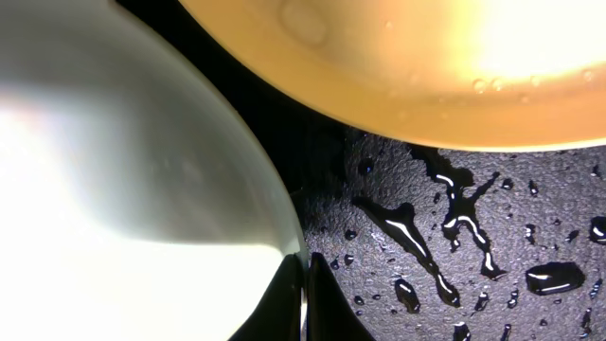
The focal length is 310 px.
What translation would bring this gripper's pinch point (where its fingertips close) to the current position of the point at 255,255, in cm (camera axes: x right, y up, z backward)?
(-1.6, 0.4, -1.5)

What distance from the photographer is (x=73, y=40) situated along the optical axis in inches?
3.73

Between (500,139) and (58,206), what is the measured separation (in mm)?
149

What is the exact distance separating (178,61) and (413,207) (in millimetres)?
90

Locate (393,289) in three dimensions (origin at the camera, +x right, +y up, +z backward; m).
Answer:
(0.036, -0.046, -0.117)

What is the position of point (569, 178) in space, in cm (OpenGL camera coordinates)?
(8.3, -0.3, -9.4)

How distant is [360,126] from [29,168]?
0.120 meters

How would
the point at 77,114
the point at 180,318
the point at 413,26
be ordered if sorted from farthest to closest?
the point at 180,318 → the point at 77,114 → the point at 413,26

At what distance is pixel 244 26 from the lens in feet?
0.275

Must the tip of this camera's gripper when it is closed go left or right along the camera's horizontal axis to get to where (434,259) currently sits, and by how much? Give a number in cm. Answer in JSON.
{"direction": "right", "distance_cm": 4.8}

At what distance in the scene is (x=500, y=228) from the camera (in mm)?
103

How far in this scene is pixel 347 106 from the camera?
0.085m

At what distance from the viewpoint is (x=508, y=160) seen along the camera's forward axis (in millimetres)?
95

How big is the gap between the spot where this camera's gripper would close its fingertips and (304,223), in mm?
23

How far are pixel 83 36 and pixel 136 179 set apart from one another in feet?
0.157

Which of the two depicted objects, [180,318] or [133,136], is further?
[180,318]

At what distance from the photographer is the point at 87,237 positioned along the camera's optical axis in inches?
4.66

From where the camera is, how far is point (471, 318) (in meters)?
0.117

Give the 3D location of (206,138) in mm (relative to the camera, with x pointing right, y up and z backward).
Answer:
(-30, 10, -100)

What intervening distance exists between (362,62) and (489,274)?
8.8 centimetres

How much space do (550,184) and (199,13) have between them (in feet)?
0.379

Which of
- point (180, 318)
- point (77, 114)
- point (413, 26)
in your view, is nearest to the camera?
point (413, 26)

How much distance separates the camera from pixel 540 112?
7.6 centimetres

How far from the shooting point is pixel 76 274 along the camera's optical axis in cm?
12.5

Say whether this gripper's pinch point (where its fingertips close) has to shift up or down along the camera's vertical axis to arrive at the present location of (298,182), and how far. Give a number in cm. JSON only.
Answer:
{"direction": "up", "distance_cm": 3.0}

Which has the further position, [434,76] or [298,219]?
[298,219]
